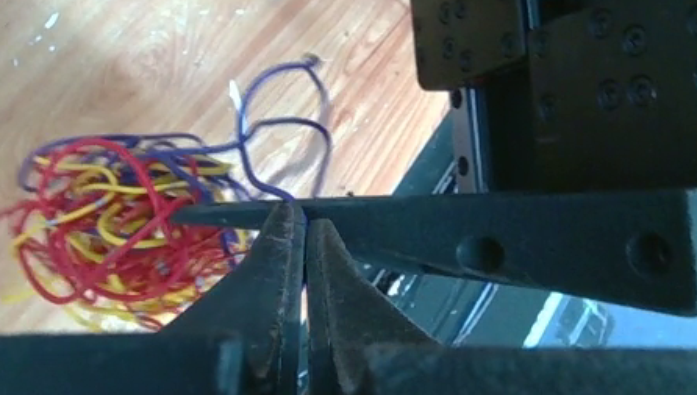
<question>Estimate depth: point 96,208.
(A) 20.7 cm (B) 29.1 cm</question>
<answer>A</answer>
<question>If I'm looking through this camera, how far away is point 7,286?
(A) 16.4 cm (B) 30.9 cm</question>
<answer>B</answer>
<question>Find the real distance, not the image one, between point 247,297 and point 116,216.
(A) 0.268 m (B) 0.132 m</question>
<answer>B</answer>
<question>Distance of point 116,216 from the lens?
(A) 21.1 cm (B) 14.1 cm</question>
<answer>A</answer>
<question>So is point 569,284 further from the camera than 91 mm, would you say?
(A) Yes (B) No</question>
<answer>A</answer>
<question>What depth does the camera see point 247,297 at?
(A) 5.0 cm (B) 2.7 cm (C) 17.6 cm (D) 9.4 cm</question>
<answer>D</answer>
